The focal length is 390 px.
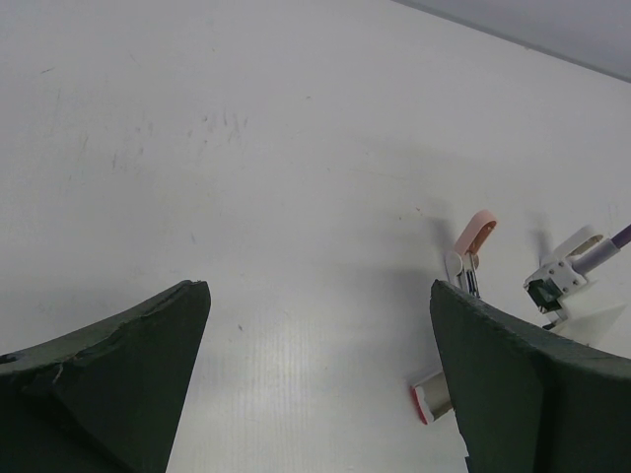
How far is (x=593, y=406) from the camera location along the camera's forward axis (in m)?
0.058

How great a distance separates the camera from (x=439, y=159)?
0.471 m

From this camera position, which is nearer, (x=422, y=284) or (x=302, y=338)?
(x=302, y=338)

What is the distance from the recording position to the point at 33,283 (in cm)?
30.2

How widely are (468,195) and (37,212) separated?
447 millimetres

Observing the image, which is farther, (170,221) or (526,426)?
(170,221)

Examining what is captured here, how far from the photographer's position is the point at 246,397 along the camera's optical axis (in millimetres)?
334

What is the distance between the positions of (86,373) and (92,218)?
29.4 centimetres

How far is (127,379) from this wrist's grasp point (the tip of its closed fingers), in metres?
0.075

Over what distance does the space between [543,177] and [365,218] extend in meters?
0.289

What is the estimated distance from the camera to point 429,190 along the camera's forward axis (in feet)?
1.490

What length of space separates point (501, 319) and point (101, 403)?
0.314 feet

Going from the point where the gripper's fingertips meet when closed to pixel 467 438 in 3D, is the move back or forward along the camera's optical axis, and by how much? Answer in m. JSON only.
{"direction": "back", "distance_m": 0.040}

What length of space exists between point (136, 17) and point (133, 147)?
143mm

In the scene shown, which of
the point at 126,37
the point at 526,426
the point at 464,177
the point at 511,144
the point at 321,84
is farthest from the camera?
the point at 511,144

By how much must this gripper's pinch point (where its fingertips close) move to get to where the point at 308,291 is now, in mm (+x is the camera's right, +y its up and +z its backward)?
(-8, -31, -226)

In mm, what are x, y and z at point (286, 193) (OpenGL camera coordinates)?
(-30, 47, -392)

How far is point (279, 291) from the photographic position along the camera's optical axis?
36.6cm

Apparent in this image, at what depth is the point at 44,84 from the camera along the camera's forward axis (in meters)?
0.340

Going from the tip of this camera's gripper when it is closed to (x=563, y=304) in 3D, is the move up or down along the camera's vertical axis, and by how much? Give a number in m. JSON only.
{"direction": "down", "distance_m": 0.025}

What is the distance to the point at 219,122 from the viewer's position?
386 mm

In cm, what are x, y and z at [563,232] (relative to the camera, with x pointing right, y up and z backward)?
(33.3, 1.1, -51.5)

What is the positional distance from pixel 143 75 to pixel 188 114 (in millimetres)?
57

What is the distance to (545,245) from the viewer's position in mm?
498

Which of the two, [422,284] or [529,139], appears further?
[529,139]

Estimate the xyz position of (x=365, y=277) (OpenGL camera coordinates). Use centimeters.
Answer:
(5.1, -3.8, -40.0)

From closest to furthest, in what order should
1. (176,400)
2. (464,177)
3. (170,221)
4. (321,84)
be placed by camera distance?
(176,400), (170,221), (321,84), (464,177)
